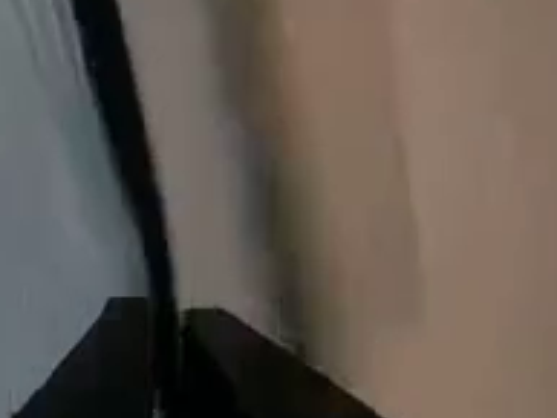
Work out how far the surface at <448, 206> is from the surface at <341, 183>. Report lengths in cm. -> They're about 4.5 centimetres apart.
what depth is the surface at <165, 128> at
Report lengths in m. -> I'd estimate 0.380 metres.
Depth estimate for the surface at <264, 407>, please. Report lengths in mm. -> Looks like 77 millimetres.
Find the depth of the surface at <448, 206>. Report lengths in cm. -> Looks like 40.5 centimetres.
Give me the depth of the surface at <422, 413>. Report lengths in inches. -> Around 15.7 inches.
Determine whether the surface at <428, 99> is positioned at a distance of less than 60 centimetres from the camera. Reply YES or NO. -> YES
